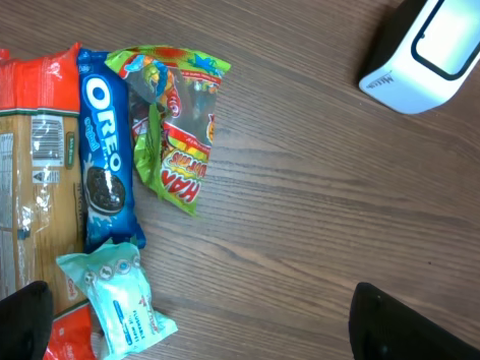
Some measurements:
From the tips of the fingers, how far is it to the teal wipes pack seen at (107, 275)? approx. 8.6 inches
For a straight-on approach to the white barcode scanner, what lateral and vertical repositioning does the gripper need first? 9.9 inches right and 2.4 inches up
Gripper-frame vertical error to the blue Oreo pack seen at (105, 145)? 1.2 inches down
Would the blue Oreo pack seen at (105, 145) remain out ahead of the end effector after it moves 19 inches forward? no
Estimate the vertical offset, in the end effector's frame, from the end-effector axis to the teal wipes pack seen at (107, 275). 5.1 inches down
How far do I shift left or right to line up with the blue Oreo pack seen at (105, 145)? 3.3 inches left
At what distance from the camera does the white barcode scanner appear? approx. 13.5 inches
